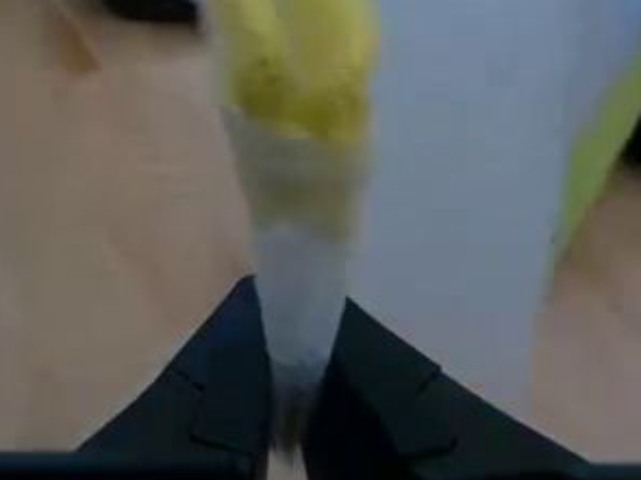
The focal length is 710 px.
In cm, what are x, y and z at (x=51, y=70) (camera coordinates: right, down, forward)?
(-13.4, -8.4, 33.3)

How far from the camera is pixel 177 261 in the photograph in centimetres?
27.2

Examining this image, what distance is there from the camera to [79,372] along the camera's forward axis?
0.750 feet

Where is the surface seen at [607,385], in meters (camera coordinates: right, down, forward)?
(0.105, 0.054, 0.289)

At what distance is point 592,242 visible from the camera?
1.140 feet

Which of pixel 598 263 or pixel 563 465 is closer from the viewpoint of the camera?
pixel 563 465

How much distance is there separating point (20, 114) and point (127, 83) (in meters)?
0.058

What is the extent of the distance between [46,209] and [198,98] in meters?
0.107

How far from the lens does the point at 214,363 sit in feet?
0.245

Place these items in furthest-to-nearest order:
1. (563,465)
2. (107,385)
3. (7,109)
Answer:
(7,109)
(107,385)
(563,465)

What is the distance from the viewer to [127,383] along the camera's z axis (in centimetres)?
23.1

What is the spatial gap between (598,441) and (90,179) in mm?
216

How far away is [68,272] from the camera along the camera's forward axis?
0.255 meters

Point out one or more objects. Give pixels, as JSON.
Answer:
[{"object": "mesh bag", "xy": [298, 257]}]

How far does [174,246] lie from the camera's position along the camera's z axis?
27.7 cm

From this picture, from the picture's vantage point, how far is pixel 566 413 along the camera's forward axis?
273mm

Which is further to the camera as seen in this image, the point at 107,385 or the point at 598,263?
the point at 598,263

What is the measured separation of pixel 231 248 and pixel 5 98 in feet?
0.437
